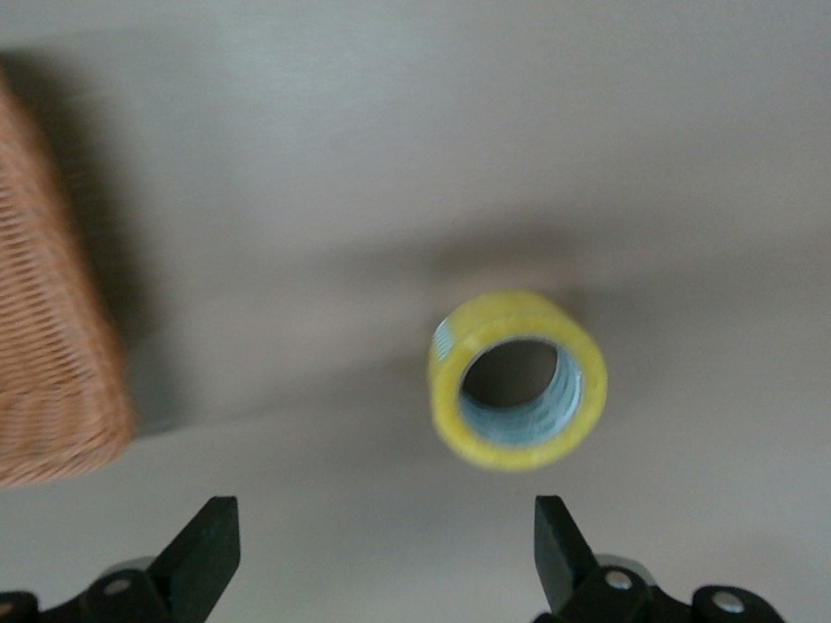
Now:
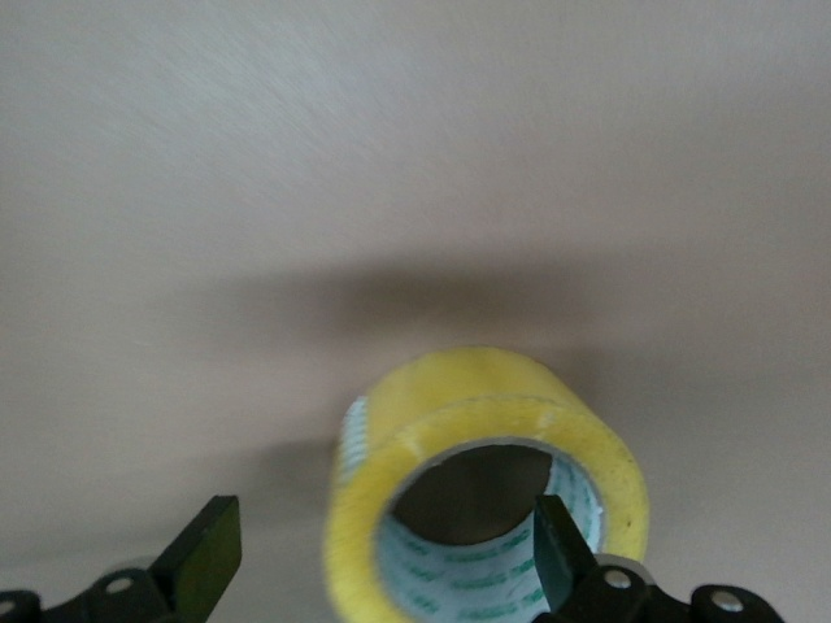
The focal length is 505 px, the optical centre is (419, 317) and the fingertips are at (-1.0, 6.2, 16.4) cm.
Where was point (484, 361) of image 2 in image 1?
[516, 295]
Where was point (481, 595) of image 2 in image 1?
[515, 431]
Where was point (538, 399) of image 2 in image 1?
[545, 314]
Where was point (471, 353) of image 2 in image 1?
[508, 292]
